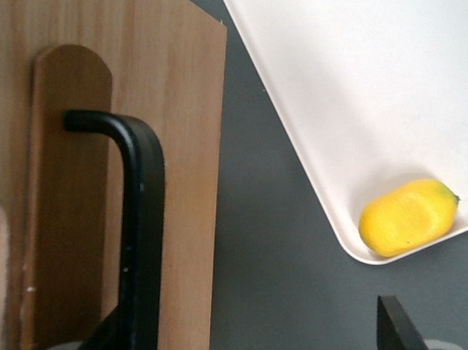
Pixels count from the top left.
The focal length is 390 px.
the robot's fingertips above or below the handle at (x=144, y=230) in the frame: Below
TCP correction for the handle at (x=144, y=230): Left by 3.1 cm and up by 4.0 cm
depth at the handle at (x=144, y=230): 11.5 cm
